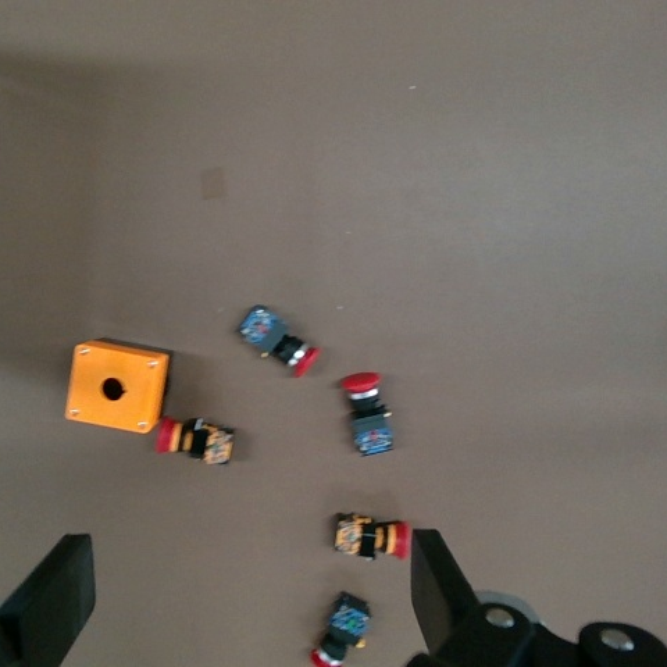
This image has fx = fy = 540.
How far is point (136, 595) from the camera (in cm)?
58.4
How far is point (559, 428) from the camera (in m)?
0.562
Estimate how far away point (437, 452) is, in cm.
56.5
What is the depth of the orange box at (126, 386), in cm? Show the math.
Actual size ≈ 8.5 cm
Endpoints: (70, 376), (163, 394)
Size in the image = sqrt((163 - 70)^2 + (394 - 376)^2) = 95 px
Distance from the camera = focal length * actual size / size in the image = 540 * 8.5 / 95 = 48.3 cm
